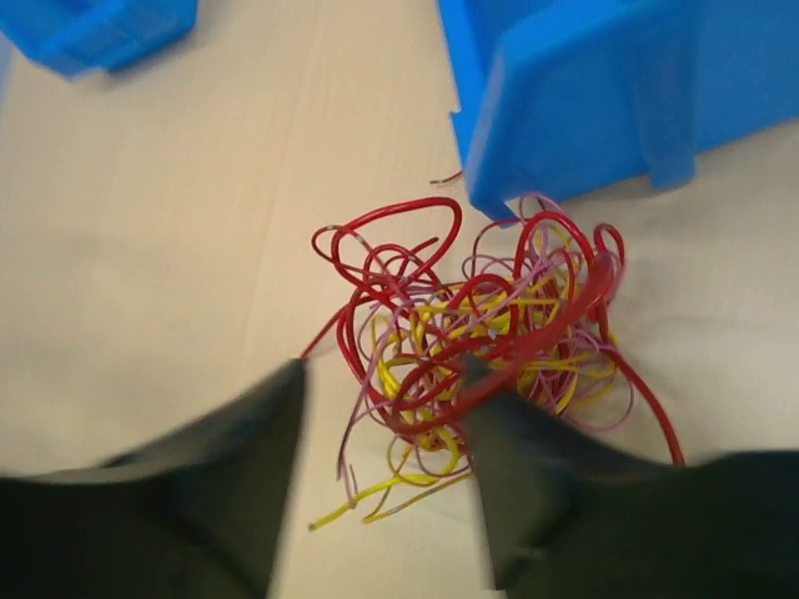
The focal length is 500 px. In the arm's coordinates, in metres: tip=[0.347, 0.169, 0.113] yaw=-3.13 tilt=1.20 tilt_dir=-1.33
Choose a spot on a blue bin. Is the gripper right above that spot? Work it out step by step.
Blue bin: pixel (587, 94)
Where the gripper would land: (492, 387)
Gap right in the picture ≈ 0.067 m
Gap up in the picture ≈ 0.069 m
Picture right, in the arm's axes = (cos(yaw), sin(yaw)) = (cos(-3.13), sin(-3.13)) = (-1.000, -0.012)
Picture up, in the arm's axes = (-sin(yaw), cos(yaw)) = (0.012, -1.000)
Move = gap right × picture right + gap up × picture up = 0.067 × (-1.000, -0.012) + 0.069 × (0.012, -1.000) = (-0.066, -0.070) m
New position = tip + move = (0.347, 0.169) + (-0.066, -0.070) = (0.281, 0.099) m
Length of the move = √((-0.066)² + (-0.070)²) = 0.096 m
Lined up (within 0.02 m)? 0.096 ≥ 0.02, so no
